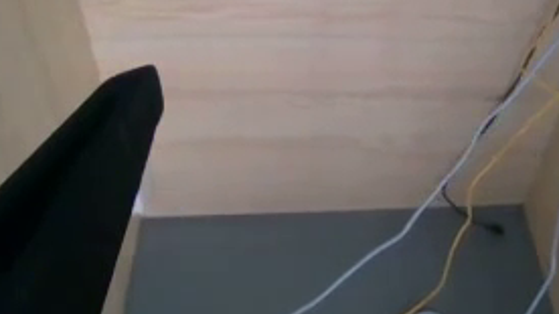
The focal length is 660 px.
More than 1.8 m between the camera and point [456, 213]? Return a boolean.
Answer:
false
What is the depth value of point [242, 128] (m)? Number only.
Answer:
1.095
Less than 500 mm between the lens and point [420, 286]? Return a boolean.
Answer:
false
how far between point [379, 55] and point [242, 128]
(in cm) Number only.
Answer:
25.4
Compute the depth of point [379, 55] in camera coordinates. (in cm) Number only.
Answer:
98.0
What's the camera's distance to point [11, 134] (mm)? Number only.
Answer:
696
